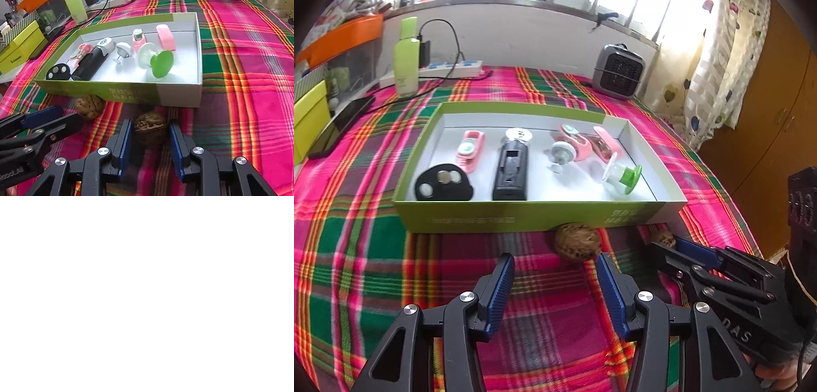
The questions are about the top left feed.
- breadth of the walnut at x=150, y=131: 0.026 m
- the plaid cloth at x=267, y=94 depth (from camera): 0.121 m
